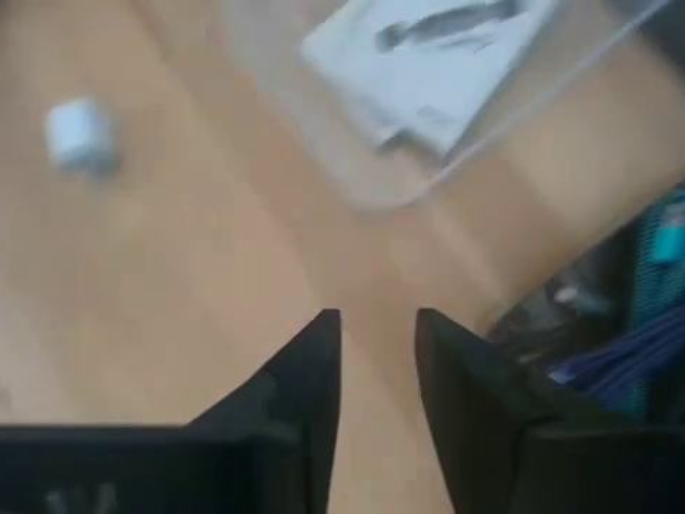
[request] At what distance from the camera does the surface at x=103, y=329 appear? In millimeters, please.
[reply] The depth is 311 mm.
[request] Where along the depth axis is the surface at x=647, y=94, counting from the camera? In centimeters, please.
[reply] That's 26.7 cm.
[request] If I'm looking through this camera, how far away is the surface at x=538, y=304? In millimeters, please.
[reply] It's roughly 269 mm from the lens.
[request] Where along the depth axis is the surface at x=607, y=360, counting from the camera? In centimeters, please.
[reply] The surface at x=607, y=360 sits about 22.5 cm away.
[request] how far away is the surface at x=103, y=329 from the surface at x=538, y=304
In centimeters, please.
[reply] About 28.1 cm apart.
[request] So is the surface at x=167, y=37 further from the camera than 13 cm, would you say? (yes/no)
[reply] yes
